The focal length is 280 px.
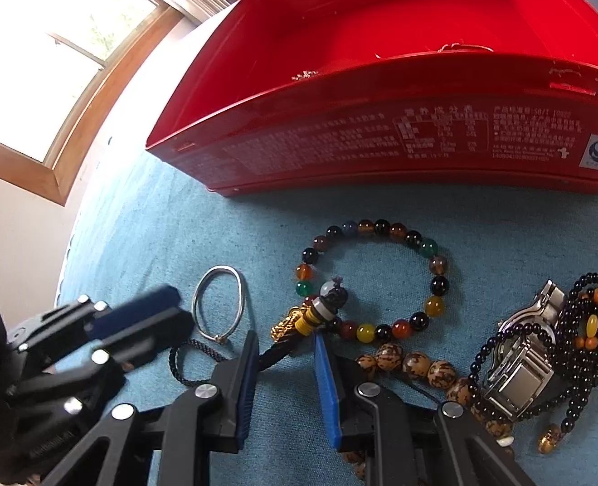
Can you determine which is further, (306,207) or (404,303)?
(306,207)

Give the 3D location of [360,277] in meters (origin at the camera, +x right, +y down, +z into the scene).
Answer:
(0.028, 0.015, 0.122)

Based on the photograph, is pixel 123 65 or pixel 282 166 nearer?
pixel 282 166

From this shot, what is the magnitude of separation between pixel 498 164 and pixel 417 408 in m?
0.093

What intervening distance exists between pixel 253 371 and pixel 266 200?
105 mm

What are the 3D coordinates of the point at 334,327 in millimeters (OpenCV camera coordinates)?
(15, 36, 115)

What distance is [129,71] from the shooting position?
1.166 m

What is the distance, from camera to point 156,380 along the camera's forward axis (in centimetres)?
17.4

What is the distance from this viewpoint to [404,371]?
9.3 cm

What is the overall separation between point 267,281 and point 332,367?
0.069 m

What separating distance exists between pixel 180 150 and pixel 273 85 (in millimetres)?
124

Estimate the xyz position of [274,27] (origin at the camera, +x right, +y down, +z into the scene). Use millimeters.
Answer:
(-23, -240, 240)

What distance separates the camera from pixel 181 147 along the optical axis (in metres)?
0.133

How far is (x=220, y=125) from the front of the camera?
110mm

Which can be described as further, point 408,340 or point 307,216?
point 307,216

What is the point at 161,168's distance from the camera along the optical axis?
0.276 meters

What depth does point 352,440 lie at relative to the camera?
0.061m

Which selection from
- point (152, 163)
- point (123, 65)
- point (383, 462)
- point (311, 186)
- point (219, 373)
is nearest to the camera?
point (383, 462)

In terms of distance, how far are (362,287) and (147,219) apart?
9.15 inches

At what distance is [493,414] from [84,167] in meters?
1.575

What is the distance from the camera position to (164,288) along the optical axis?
0.456 ft

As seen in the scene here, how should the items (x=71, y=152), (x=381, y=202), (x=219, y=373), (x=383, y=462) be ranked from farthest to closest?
1. (x=71, y=152)
2. (x=381, y=202)
3. (x=219, y=373)
4. (x=383, y=462)

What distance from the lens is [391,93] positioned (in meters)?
0.075
